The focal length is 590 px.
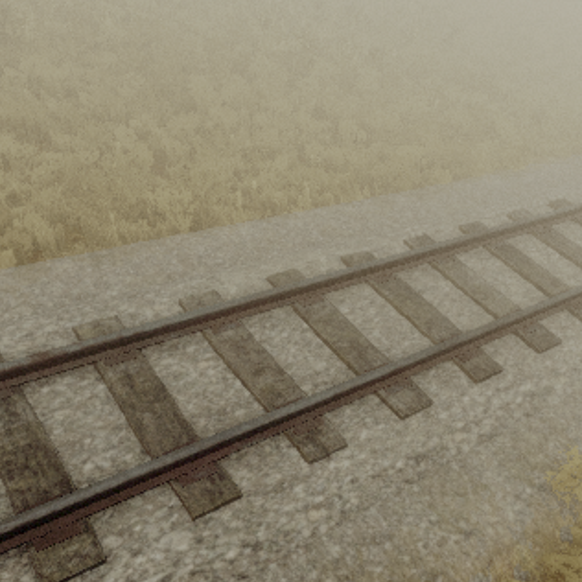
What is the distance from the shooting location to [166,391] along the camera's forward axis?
548 cm

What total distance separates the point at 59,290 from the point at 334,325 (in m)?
2.95

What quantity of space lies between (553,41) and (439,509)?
1891cm

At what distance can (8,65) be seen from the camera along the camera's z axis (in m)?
12.2

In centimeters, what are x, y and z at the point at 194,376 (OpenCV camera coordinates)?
(-89, 86, 574)

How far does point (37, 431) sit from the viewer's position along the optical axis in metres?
4.99

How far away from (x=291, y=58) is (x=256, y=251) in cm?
850

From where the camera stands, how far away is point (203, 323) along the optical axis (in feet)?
20.5

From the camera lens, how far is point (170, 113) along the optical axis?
11399 millimetres

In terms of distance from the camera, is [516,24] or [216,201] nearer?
[216,201]

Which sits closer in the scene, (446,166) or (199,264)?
(199,264)

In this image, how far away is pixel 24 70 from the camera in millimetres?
12132

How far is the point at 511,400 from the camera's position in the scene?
5.94 m

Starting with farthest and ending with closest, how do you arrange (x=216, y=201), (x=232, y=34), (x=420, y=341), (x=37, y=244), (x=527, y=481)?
(x=232, y=34), (x=216, y=201), (x=37, y=244), (x=420, y=341), (x=527, y=481)

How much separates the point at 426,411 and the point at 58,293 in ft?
13.4

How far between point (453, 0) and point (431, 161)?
45.4ft

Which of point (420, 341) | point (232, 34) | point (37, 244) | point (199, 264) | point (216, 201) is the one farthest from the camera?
point (232, 34)

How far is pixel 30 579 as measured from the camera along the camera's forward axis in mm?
4022

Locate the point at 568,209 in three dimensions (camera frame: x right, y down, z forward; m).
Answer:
(4.39, -1.25, 9.15)

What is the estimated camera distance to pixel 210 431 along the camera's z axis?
17.0 feet

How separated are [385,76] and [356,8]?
5.85 meters

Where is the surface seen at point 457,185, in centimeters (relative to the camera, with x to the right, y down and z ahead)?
(289, -173, 1026)

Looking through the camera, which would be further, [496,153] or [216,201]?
[496,153]
